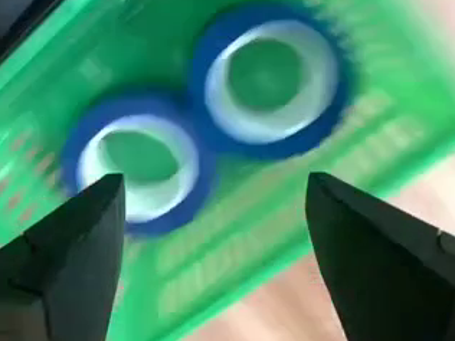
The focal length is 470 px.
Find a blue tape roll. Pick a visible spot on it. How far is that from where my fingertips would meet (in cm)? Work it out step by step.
Where the fingertips would meet: at (222, 191), depth ≈ 10.9 cm
Blue tape roll: at (258, 19), depth ≈ 16.3 cm
Ahead = object depth − fingertip depth = 16.3 − 10.9 = 5.4 cm
Right of the fingertips ≈ 1.8 cm
Down from the fingertips ≈ -5.1 cm
Straight-line distance = √(ahead² + right² + down²) = √(5.4² + 1.8² + (-5.1)²) = 7.6 cm
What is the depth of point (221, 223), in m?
0.194
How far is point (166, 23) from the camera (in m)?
0.191
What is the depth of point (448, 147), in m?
0.145
